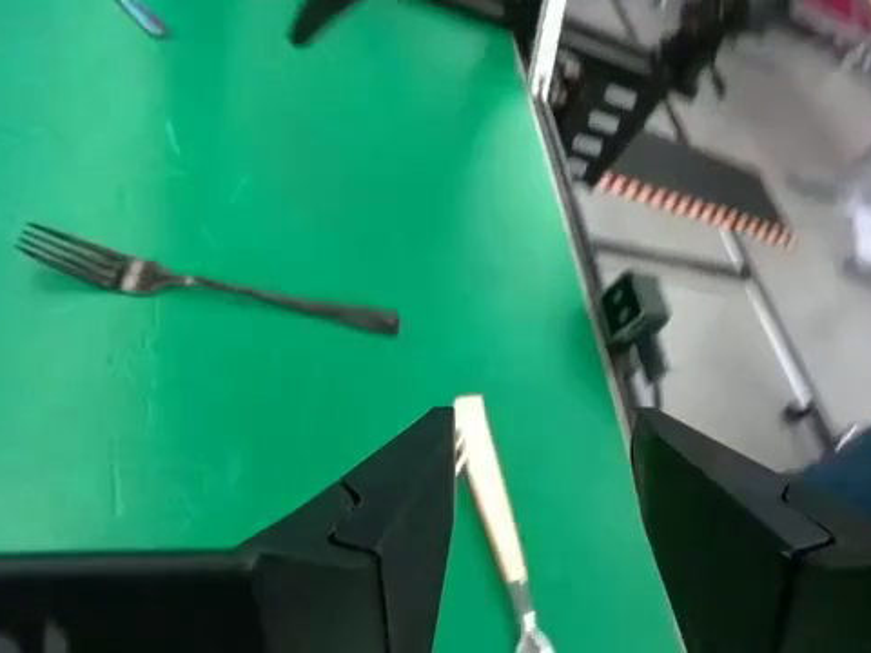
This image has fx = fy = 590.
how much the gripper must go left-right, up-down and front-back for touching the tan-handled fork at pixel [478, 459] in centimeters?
1.8 cm left, 13.4 cm down, 20.5 cm forward.
